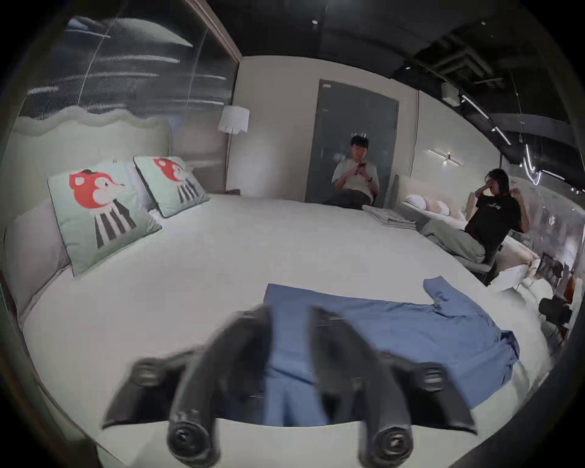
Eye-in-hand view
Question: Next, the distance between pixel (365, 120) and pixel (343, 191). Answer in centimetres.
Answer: Somewhere around 182.3 centimetres.

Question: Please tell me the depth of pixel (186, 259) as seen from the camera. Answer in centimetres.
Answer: Roughly 43.5 centimetres from the viewpoint.

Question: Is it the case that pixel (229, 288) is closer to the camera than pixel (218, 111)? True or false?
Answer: true

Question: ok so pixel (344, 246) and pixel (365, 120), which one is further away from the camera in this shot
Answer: Pixel (365, 120) lies farther out.

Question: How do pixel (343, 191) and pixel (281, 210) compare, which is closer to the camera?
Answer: Going with pixel (281, 210).

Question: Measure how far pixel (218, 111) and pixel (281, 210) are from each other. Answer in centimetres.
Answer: roughly 207.2 centimetres

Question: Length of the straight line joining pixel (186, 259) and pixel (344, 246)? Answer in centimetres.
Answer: Just about 54.3 centimetres.

